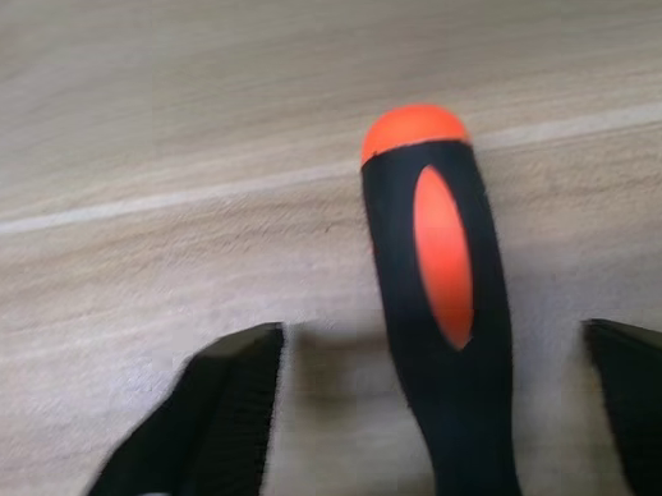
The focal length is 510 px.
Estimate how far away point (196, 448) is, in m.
0.063
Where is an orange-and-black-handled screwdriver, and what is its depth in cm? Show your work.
Pixel: (438, 263)
Edge pixels: (394, 359), (510, 339)
Span in pixels = √((510 - 394)² + (359 - 339)²) = 118 px
Actual span ≈ 2.3 cm
Depth = focal length · actual span / span in pixels = 510 · 2.3 / 118 = 9.9 cm
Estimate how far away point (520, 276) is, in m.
0.111
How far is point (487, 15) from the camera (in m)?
0.122
